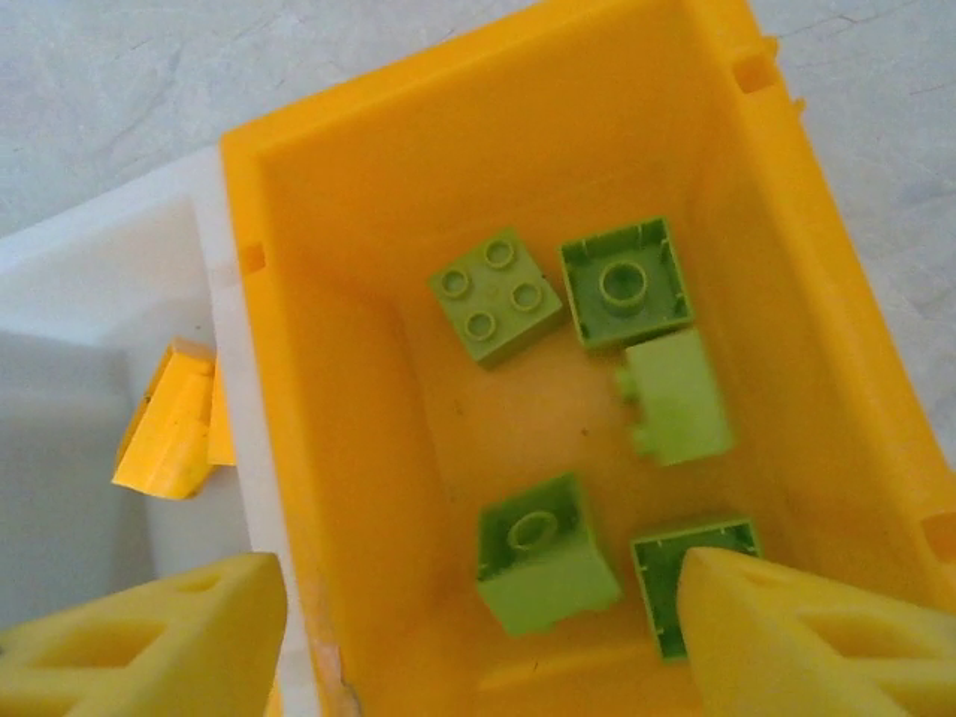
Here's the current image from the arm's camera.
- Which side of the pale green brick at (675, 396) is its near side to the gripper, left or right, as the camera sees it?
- left
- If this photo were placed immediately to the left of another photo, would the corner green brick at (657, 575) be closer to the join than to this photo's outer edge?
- yes
